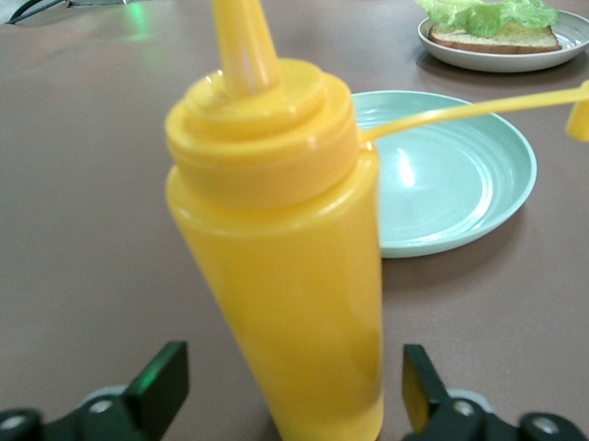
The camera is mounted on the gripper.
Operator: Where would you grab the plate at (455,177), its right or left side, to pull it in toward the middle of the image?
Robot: Left
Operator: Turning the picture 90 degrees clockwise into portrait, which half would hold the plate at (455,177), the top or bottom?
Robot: Bottom
